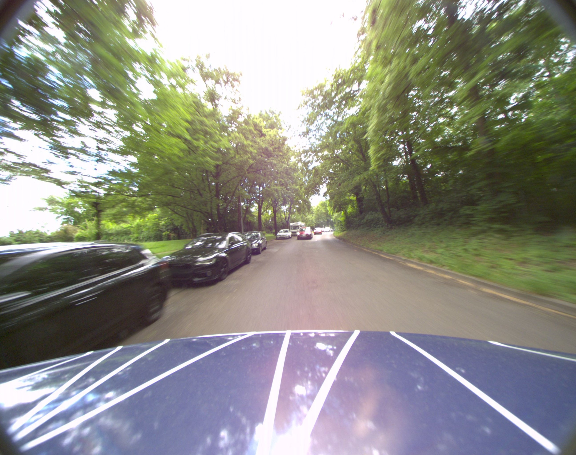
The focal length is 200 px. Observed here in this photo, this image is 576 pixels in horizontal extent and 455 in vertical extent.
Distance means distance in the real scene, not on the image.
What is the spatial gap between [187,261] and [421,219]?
1353 cm

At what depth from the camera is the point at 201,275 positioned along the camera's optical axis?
545 centimetres

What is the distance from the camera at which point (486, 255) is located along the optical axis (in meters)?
6.42

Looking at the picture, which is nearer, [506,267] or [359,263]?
[506,267]

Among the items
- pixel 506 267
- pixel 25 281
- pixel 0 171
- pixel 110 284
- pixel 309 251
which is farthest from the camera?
pixel 309 251

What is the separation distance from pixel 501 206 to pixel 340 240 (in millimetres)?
14568

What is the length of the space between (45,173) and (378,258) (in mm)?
12640

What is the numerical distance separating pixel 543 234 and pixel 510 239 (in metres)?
1.22

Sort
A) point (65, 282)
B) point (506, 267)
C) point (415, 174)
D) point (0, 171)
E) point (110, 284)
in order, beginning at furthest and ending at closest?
point (415, 174)
point (0, 171)
point (506, 267)
point (110, 284)
point (65, 282)

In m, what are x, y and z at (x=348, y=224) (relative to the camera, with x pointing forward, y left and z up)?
(27.78, -8.16, 0.69)

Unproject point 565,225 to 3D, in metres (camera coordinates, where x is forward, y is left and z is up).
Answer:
(7.21, -9.84, 0.15)

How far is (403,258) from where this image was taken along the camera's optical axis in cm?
840

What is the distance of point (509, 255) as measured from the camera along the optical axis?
20.0 feet

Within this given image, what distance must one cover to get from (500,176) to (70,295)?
11467 millimetres

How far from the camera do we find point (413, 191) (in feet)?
61.4

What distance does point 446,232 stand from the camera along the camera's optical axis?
10.2m

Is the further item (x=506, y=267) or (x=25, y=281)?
(x=506, y=267)

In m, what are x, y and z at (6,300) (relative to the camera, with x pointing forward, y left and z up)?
(2.44, 3.41, -0.85)

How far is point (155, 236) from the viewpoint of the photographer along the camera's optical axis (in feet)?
107

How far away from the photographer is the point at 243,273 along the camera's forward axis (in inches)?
299

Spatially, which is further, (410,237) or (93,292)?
(410,237)

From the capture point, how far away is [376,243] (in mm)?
13585

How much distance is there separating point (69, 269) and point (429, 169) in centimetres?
2123
